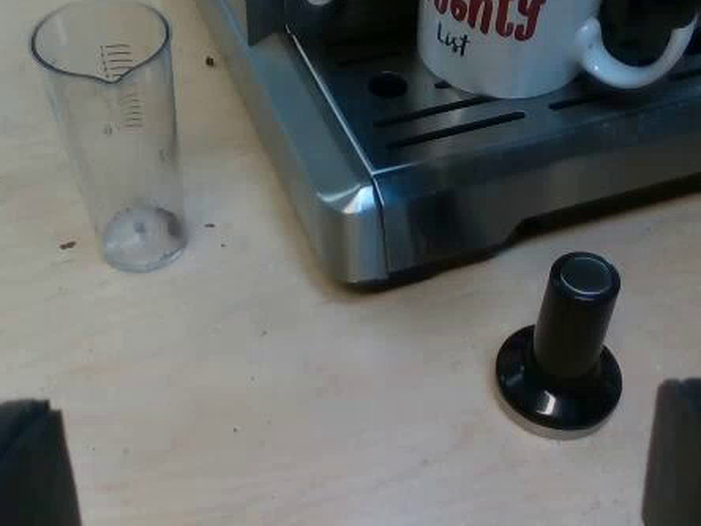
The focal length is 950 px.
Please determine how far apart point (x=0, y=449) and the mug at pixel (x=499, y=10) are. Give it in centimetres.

33.3

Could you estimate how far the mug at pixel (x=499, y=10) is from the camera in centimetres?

39.3

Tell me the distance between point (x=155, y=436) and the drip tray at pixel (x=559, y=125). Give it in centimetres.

21.4

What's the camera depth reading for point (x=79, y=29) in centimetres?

37.3

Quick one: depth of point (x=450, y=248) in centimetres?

41.3

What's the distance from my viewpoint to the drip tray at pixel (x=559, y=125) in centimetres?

41.7

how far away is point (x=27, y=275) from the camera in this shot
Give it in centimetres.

42.8

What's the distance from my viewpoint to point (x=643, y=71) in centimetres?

41.1

